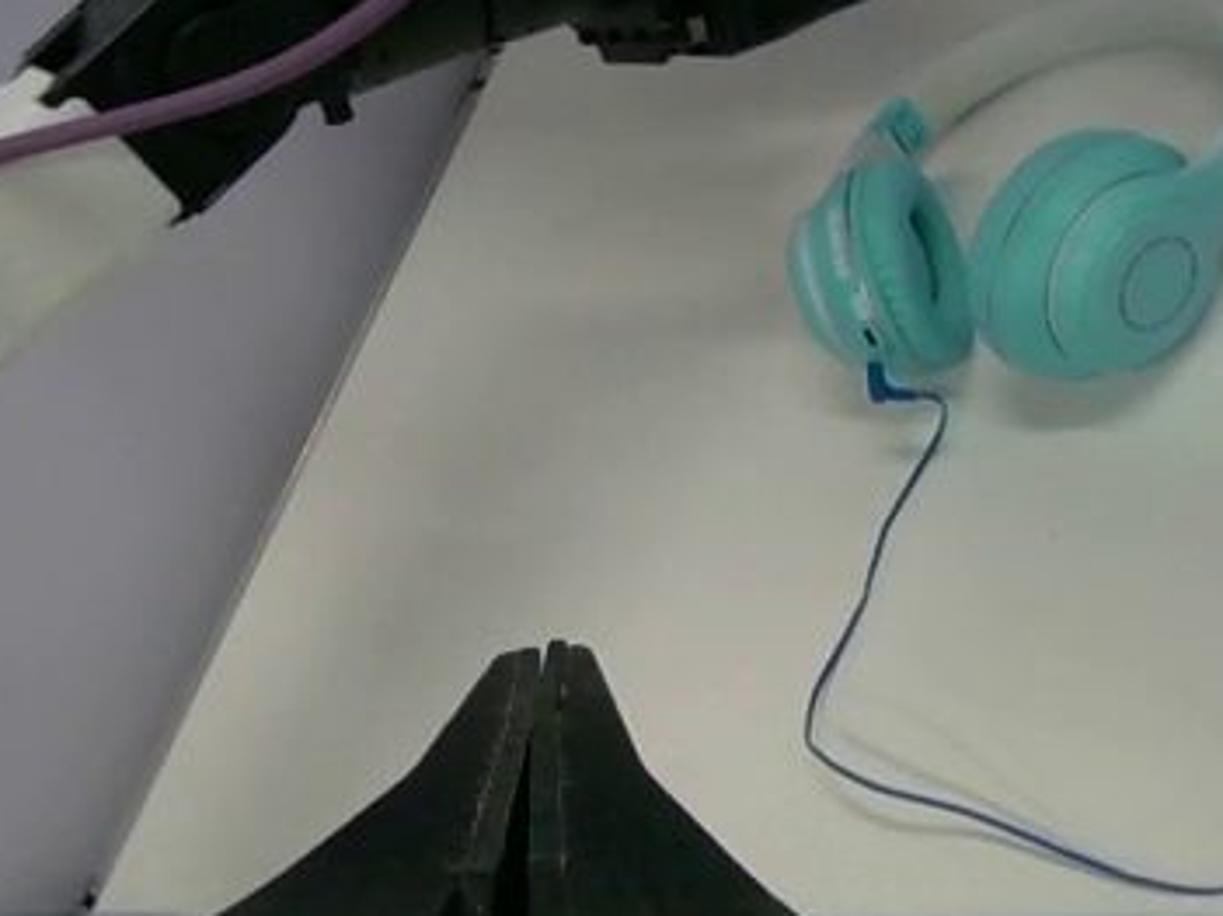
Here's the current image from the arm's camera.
Tell me if the ear cup seen at <1102, 242> is wider than 3.5 cm. (Y/N)
Y.
What's the z-distance of the ear cup seen at <1102, 242> from the camera, in centimeters? Roughly is fine. Tell me briefly.
44 cm from the camera.
